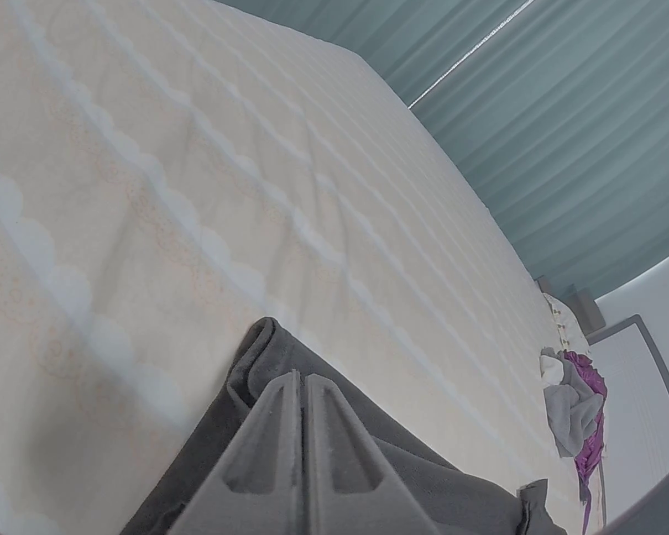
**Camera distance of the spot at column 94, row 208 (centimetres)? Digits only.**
10.9

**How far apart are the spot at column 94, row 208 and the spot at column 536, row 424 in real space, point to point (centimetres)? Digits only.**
67.7

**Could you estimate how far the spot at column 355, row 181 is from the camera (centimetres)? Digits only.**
32.8

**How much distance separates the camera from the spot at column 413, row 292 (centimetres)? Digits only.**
30.4

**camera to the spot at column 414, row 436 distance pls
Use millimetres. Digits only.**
191

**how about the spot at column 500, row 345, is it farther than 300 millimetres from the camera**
Yes

